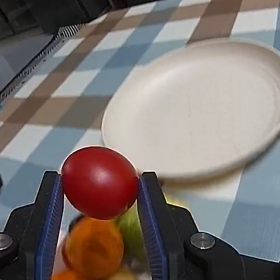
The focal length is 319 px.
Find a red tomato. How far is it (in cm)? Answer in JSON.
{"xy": [98, 189], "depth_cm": 11.5}
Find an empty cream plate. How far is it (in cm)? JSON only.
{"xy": [202, 108], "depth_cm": 31.2}
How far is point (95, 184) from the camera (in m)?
0.115
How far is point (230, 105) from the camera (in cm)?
29.5
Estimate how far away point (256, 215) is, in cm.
19.7
